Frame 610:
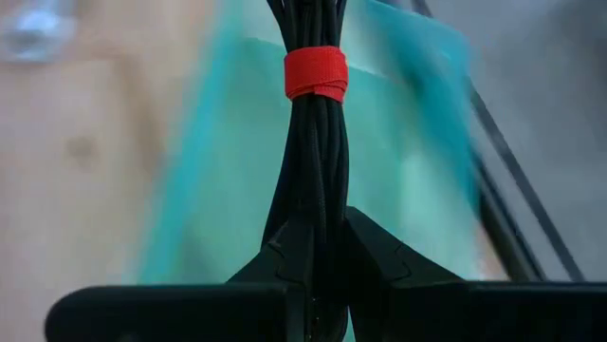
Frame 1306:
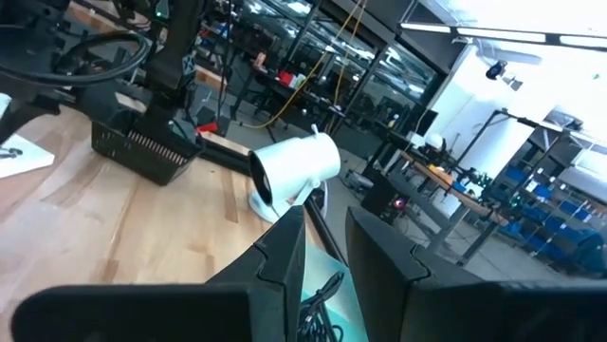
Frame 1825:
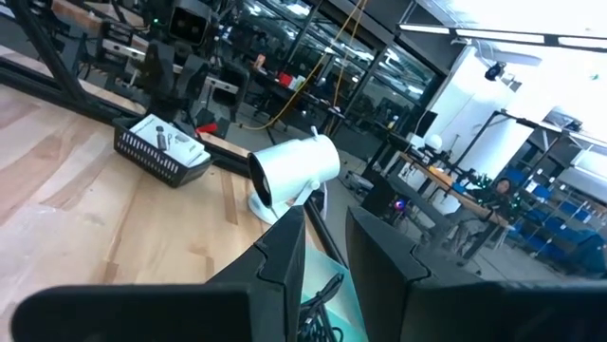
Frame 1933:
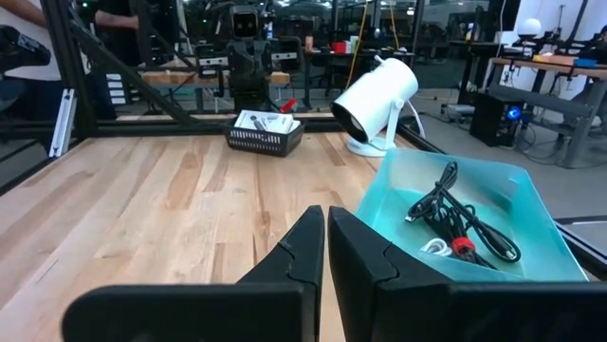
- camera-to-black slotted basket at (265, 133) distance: 58.6 cm.
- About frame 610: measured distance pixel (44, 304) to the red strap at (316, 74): 20.7 cm.
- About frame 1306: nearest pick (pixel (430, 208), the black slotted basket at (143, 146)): The black slotted basket at (143, 146).
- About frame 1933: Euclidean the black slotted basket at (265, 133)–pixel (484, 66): 362.5 cm.
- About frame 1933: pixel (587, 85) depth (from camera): 250.7 cm.
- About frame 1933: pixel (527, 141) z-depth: 307.2 cm.
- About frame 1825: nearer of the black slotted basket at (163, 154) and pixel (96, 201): Pixel (96, 201).
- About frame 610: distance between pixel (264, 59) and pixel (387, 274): 24.0 cm.
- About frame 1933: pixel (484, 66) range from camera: 336.6 cm.
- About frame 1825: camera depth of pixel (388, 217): 337.5 cm.
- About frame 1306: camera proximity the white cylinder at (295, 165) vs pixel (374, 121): The white cylinder at (295, 165).
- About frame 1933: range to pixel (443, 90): 427.8 cm.
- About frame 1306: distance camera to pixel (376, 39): 413.1 cm.
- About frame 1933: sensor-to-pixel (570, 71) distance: 244.2 cm.
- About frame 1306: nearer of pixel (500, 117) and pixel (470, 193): Pixel (470, 193).
